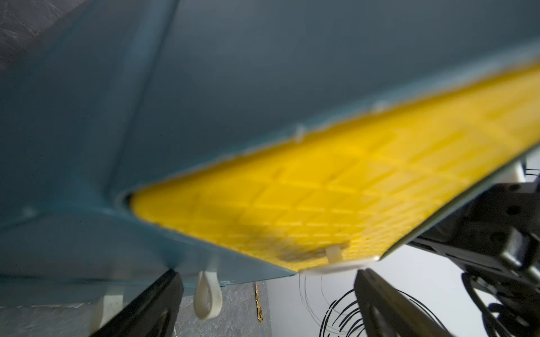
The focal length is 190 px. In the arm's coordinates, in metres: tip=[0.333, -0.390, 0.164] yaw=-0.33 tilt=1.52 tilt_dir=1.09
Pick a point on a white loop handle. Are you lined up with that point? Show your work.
White loop handle: at (207, 295)
Spot straight below the gripper: (202, 288)
Gap right in the picture ≈ 0.005 m
Gap up in the picture ≈ -0.002 m
Picture right, in the arm's axes = (cos(yaw), sin(yaw)) = (cos(-0.33), sin(-0.33)) = (0.946, -0.324)
Picture up, in the arm's axes = (-sin(yaw), cos(yaw)) = (0.324, 0.946)
Move = gap right * picture right + gap up * picture up = 0.005 * (0.946, -0.324) + (-0.002) * (0.324, 0.946) = (0.004, -0.004) m
Goal = tip + move = (0.333, -0.390) + (0.004, -0.004) = (0.337, -0.394) m
Distance to move = sqrt(0.004^2 + (-0.004)^2) = 0.006 m
Lined up (within 0.02 m)? 0.006 < 0.02, so yes
